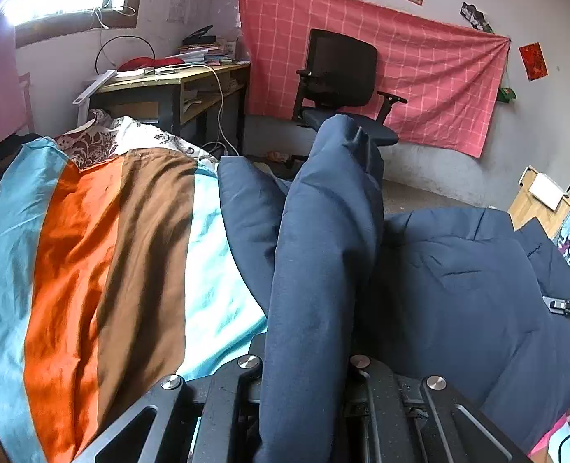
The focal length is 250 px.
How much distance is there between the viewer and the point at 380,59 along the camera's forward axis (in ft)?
4.045

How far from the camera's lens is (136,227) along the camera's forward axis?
34.2 centimetres

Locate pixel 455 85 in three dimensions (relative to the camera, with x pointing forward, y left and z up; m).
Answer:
(1.245, -1.162, 1.056)

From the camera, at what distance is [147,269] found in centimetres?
31.4

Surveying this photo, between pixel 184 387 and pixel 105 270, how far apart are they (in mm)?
334

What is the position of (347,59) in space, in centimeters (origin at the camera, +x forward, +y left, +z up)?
(116.8, -33.5, 99.3)

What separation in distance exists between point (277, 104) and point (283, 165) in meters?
0.439

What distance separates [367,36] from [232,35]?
81.4 centimetres

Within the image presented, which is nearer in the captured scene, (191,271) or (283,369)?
(283,369)

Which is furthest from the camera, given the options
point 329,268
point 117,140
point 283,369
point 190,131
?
point 190,131

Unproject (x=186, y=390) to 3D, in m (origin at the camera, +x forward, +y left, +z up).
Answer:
(0.064, 0.032, -0.049)

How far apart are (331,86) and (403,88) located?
0.530 meters

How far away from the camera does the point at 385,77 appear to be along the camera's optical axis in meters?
1.311

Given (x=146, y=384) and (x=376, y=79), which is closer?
(x=146, y=384)

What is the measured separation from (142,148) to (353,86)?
4.165 ft

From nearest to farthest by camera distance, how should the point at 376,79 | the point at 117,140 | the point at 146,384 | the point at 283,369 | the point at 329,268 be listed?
the point at 283,369
the point at 329,268
the point at 146,384
the point at 117,140
the point at 376,79

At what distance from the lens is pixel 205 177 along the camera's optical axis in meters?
0.440

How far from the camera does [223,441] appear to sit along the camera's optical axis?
0.137 feet

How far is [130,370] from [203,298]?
0.484 feet

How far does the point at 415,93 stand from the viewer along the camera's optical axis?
1350mm

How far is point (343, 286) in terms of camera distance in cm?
8.4

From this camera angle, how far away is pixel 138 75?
533 mm
